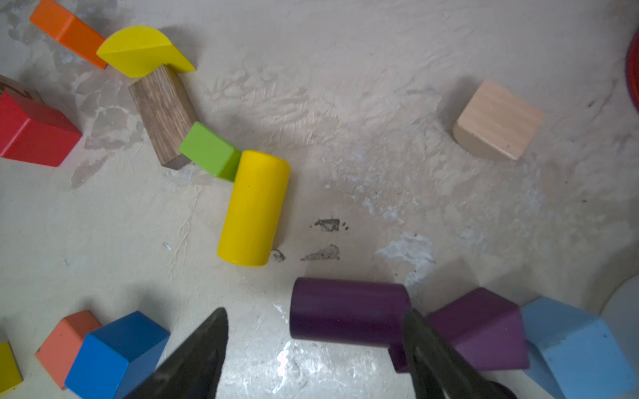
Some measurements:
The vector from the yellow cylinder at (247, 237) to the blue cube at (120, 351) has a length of 92 millimeters.
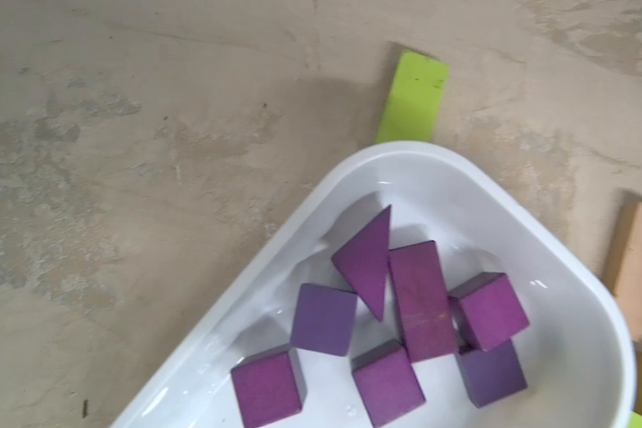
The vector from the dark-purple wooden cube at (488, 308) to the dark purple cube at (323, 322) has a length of 86 millimeters.
